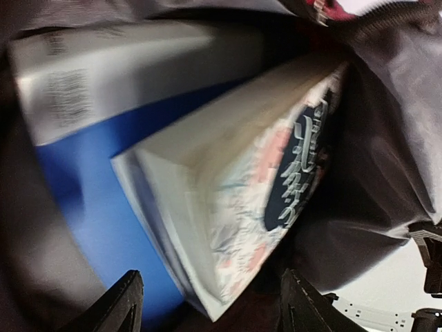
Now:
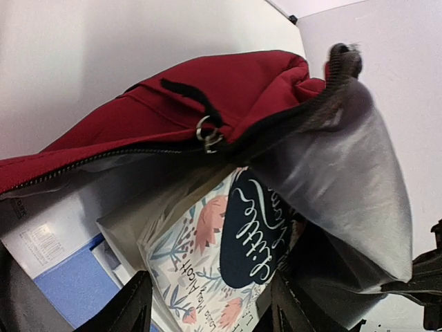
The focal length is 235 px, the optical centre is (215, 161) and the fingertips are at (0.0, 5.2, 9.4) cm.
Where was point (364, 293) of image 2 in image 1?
[389, 235]
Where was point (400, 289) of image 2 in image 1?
[428, 230]
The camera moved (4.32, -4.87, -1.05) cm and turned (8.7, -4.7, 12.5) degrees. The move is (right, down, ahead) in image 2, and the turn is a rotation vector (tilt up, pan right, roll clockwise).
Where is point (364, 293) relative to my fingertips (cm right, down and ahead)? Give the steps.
In image 1: (389, 235)
Lens distortion: too large to triangulate
Depth ≈ 13.3 cm
Right of the camera ≈ 11.3 cm
Down from the camera ≈ 9.9 cm
From the fingertips = (right, down, depth) − fingertips = (11.3, 9.9, 13.3) − (0.0, 5.2, 9.4) = (11.3, 4.7, 3.9) cm
Between the fingers? no
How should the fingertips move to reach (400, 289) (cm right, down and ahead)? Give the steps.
In image 1: (428, 230)
Lens distortion: too large to triangulate
Depth ≈ 10.3 cm
Right of the camera ≈ 11.9 cm
Down from the camera ≈ 8.2 cm
From the fingertips = (right, down, depth) − fingertips = (11.9, 8.2, 10.3) − (0.0, 5.2, 9.4) = (11.9, 3.0, 0.9) cm
Between the fingers? no
